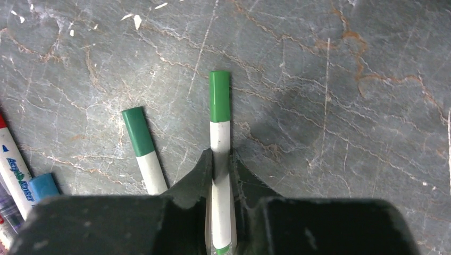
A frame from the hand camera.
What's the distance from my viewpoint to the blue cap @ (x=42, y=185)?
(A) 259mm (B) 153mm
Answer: B
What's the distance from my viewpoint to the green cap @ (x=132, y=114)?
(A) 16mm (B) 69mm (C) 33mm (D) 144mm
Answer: D
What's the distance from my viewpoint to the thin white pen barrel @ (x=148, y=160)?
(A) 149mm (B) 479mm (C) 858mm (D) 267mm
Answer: A
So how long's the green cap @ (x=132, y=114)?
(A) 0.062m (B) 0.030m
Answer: B
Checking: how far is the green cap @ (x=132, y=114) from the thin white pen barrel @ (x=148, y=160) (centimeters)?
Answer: 3.1cm
